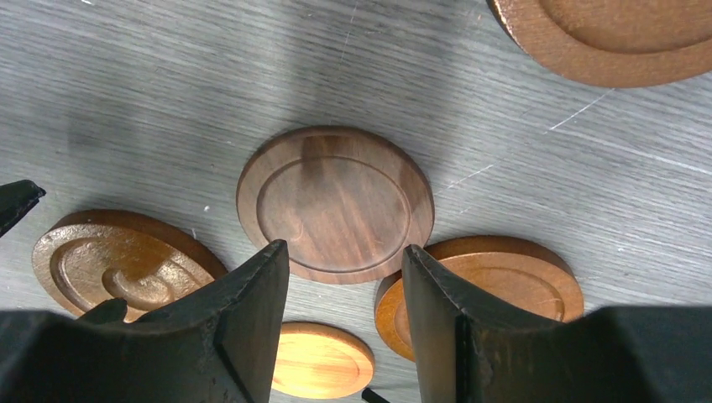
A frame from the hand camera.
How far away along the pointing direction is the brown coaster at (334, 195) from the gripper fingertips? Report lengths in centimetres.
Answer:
2.3
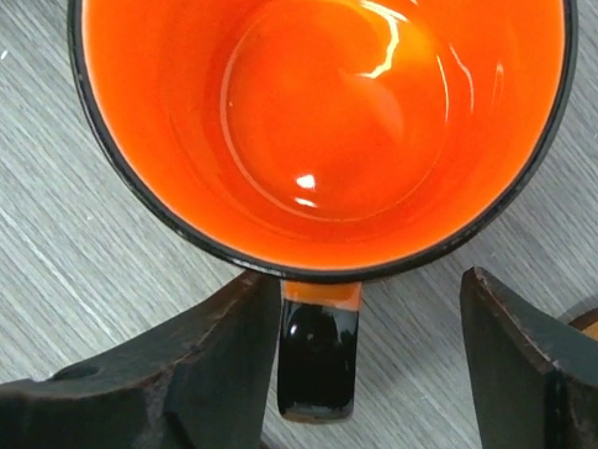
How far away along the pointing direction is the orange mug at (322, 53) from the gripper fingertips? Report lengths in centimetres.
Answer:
5.7
